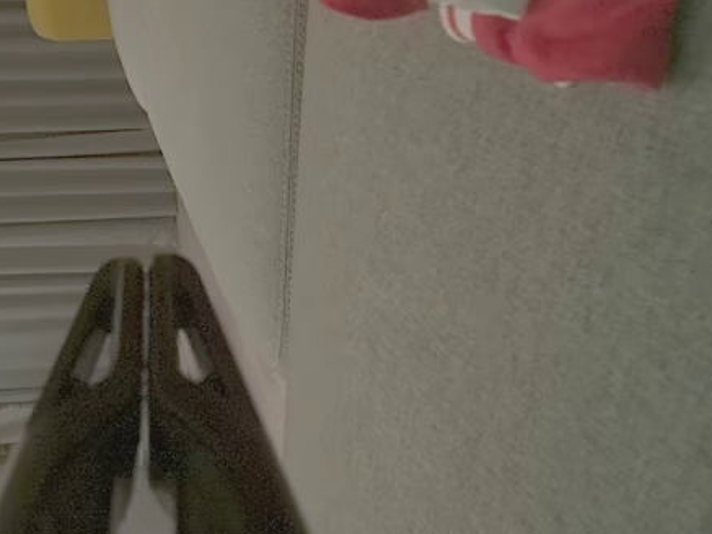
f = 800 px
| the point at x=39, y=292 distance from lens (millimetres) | 3872 |
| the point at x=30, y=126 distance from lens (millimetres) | 3537 |
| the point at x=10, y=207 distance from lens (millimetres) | 3655 |
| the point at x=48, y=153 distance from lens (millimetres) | 3618 |
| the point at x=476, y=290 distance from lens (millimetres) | 227 |
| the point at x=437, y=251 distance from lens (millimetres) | 247 |
